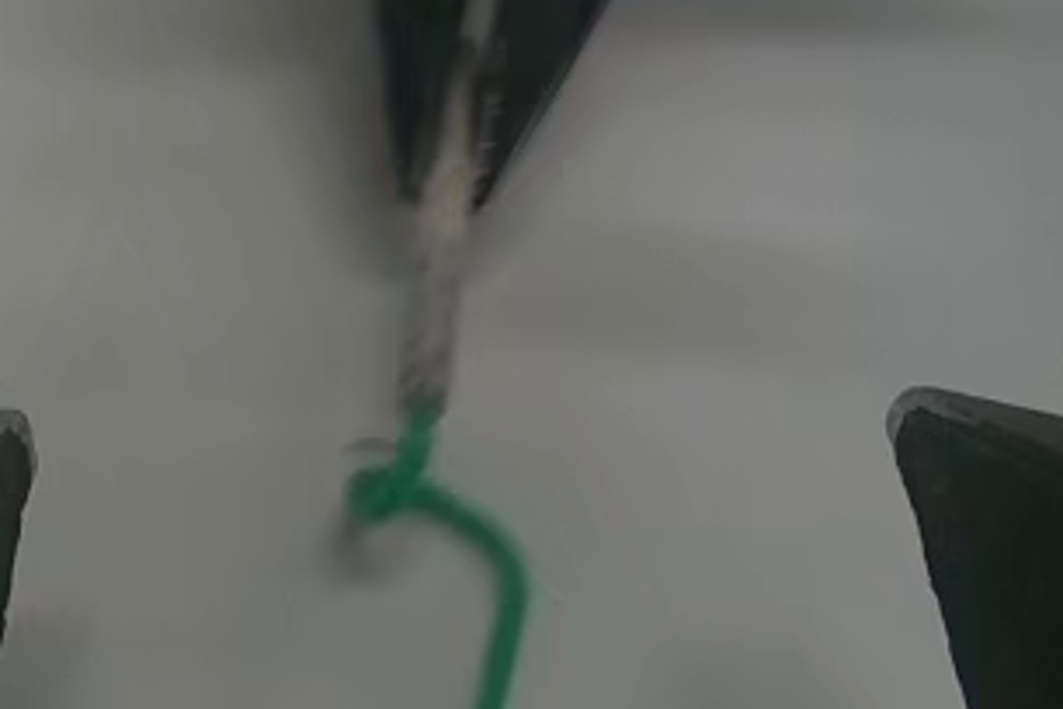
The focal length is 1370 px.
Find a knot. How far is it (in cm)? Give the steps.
Location: (383, 491)
Edges: (356, 520), (432, 434)
Span in pixels = √((432 − 356)² + (520 − 434)²) = 115 px
True span ≈ 1.2 cm
Distance = focal length × true span / span in pixels = 1370 × 1.2 / 115 = 14.3 cm
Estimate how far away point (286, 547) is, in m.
0.136
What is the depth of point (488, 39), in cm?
14.6
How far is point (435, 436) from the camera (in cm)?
14.3
